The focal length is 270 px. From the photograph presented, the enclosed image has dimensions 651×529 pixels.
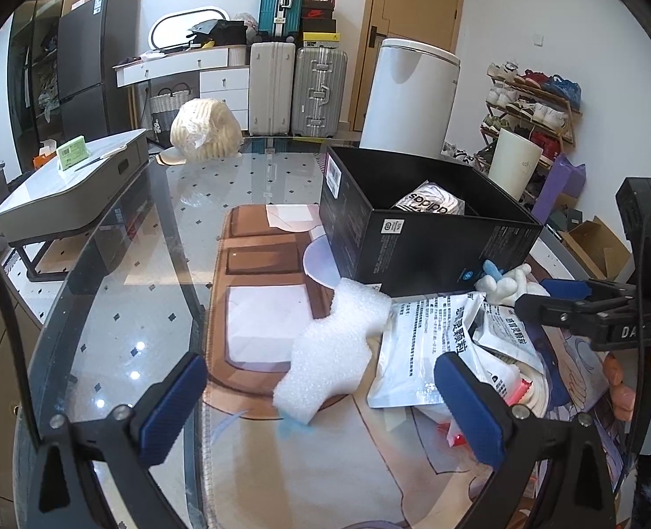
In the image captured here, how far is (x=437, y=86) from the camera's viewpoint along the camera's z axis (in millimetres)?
318

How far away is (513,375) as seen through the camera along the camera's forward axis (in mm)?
112

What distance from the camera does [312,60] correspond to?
143.9 cm

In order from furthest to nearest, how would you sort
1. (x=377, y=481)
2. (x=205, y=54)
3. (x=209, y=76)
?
(x=209, y=76), (x=205, y=54), (x=377, y=481)

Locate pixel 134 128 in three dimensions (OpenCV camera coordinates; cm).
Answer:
(-153.6, -112.5, 158.8)

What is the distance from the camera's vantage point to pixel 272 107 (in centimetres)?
163.8

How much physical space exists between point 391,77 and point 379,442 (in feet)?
1.436

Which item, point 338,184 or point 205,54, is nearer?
point 338,184

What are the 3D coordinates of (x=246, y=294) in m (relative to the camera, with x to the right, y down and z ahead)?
(-0.056, 0.021, 0.186)

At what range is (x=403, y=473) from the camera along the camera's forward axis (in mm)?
105

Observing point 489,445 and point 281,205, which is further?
point 281,205

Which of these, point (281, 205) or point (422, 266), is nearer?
point (422, 266)

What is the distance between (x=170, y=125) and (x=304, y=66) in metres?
1.070

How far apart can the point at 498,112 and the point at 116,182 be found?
7.411 feet

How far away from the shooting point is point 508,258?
0.203 metres

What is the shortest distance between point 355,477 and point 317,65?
1988 mm

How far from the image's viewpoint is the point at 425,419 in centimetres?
13.0

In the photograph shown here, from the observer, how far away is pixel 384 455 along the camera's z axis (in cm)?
11.3

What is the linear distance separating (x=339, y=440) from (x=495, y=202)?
26.2 cm

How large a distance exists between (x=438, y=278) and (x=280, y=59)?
186.6 centimetres

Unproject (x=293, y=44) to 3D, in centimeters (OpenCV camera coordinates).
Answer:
(-20.4, -148.2, 136.9)

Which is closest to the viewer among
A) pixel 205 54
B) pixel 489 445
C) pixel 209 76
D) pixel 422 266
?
pixel 489 445

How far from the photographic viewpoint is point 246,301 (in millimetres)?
181
